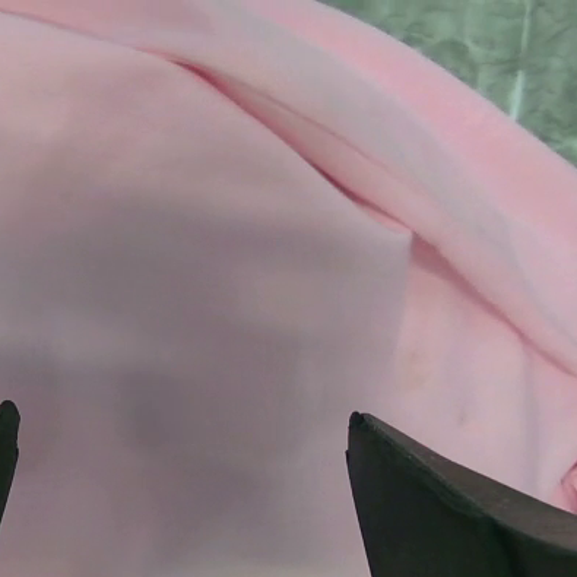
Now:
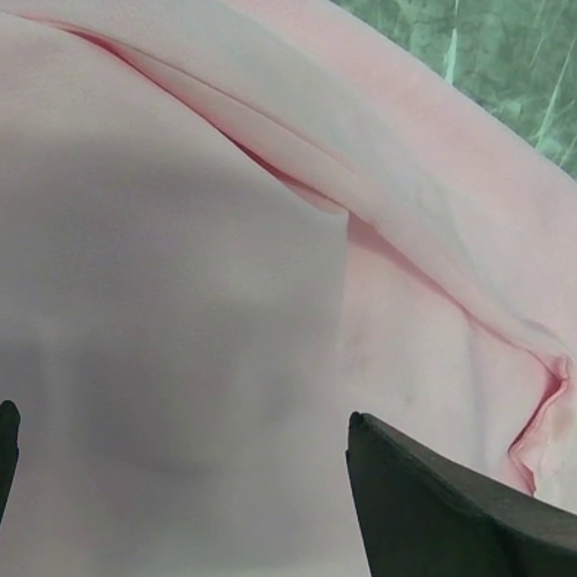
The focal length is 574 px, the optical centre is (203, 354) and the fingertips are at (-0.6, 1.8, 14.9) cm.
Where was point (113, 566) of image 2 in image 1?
[160, 559]
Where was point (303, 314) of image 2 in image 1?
[363, 328]
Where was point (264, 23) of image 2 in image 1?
[342, 59]
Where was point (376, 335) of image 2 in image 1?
[432, 354]
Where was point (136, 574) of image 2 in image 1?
[184, 565]
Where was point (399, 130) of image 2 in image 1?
[463, 160]
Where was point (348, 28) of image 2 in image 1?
[417, 66]
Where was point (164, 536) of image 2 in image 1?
[213, 531]
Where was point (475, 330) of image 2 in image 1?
[533, 357]
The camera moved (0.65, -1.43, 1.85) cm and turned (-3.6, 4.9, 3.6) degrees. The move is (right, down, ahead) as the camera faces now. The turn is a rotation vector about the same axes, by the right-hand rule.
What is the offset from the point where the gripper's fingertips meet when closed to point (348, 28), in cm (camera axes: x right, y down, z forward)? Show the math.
Match in image 1: (417, 66)
Lens distortion: small, but there's too little parallax to triangulate reliably
Estimated depth ≈ 19.9 cm
Right of the camera = (x − centre x) × depth / focal length = (348 − 203) × 19.9 / 574 = 5.0 cm
Down from the camera = (y − centre y) × depth / focal length = (28 − 354) × 19.9 / 574 = -11.3 cm
Offset = (right, down, depth) − fingertips = (5.0, -11.3, 19.9) − (-0.6, 1.8, 14.9) = (5.6, -13.1, 5.0) cm
If I closed now, would that point be between the fingertips? no
